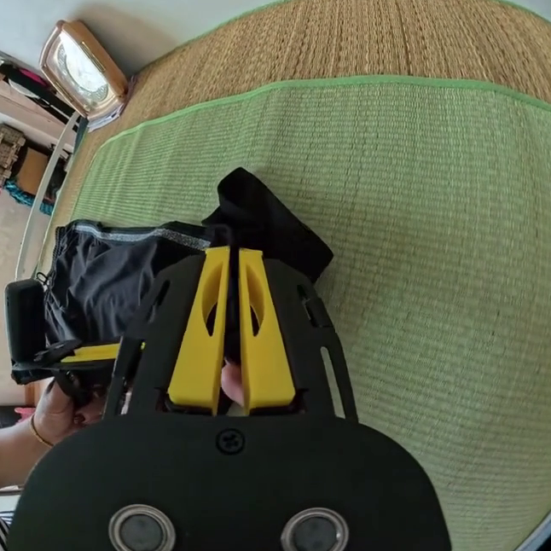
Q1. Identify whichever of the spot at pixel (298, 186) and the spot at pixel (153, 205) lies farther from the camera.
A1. the spot at pixel (153, 205)

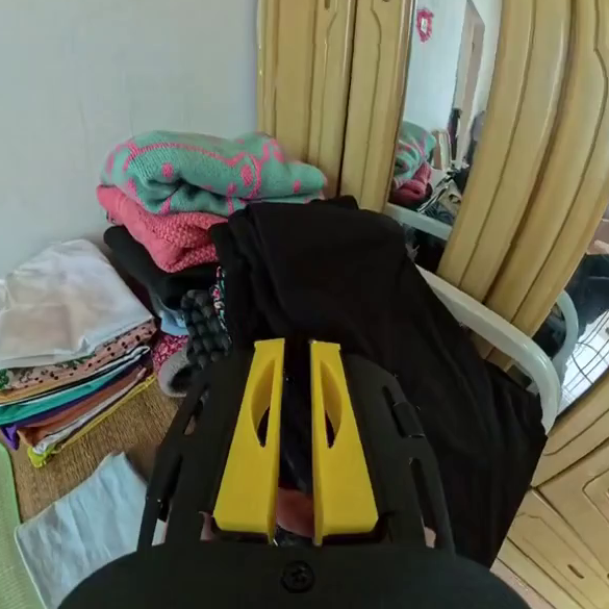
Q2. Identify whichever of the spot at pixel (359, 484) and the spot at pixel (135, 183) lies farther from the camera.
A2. the spot at pixel (135, 183)

